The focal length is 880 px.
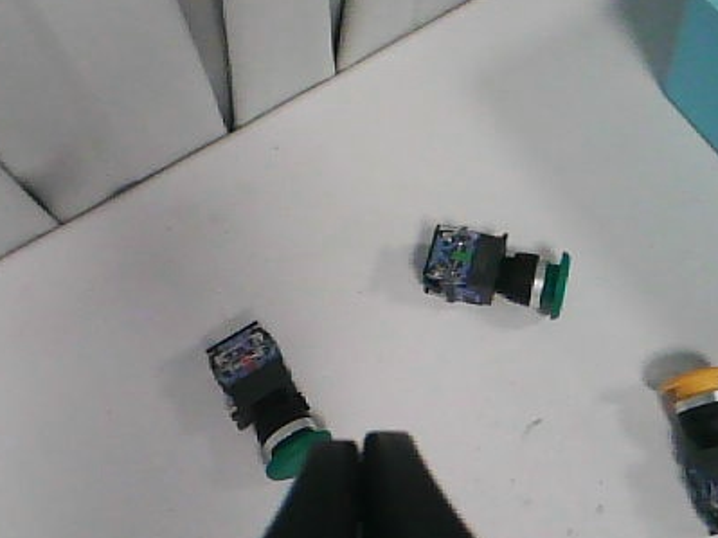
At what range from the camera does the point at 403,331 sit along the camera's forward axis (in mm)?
492

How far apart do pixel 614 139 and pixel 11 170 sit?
1.121 ft

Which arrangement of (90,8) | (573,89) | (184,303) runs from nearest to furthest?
(90,8) < (184,303) < (573,89)

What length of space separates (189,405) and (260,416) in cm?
4.6

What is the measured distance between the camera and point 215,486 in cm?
45.9

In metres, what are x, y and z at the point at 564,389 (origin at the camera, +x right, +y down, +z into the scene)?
(0.110, 0.065, 0.476)

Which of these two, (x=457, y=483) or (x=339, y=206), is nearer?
(x=457, y=483)

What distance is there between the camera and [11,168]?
46.3cm

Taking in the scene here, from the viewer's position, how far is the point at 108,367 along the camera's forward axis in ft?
1.586

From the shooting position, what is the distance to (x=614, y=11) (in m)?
0.559

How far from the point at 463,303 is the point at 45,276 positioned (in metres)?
0.235

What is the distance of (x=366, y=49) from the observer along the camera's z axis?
54.1 centimetres

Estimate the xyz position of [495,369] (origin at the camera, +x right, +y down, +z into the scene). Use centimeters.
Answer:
(7.5, 5.5, 48.2)

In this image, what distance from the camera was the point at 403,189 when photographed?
52.3 cm

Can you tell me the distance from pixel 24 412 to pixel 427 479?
0.429 meters

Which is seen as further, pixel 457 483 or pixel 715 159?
pixel 715 159

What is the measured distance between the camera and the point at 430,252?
493 mm

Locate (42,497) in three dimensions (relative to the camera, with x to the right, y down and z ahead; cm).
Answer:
(-16.0, 11.5, 46.2)

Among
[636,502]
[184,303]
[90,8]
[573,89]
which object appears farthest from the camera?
[573,89]

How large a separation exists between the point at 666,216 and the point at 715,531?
0.173 meters

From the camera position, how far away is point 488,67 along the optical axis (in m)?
0.550

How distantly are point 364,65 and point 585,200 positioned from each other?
162 mm

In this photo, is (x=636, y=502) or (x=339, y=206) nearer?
(x=636, y=502)
